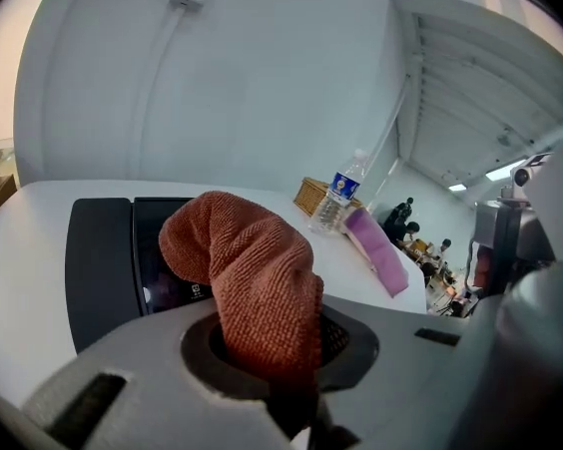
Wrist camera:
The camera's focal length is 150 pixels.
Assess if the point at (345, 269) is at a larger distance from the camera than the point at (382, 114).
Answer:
no
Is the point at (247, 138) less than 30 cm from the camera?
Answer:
no
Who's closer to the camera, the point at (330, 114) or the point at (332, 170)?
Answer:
Looks like the point at (330, 114).
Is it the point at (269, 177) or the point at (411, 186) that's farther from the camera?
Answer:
Looks like the point at (411, 186).
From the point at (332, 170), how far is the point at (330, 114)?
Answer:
It's about 42.3 cm.
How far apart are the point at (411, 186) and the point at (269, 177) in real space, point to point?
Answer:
Close to 481.8 cm.
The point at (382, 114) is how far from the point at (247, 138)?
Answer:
It comes to 146.0 cm.
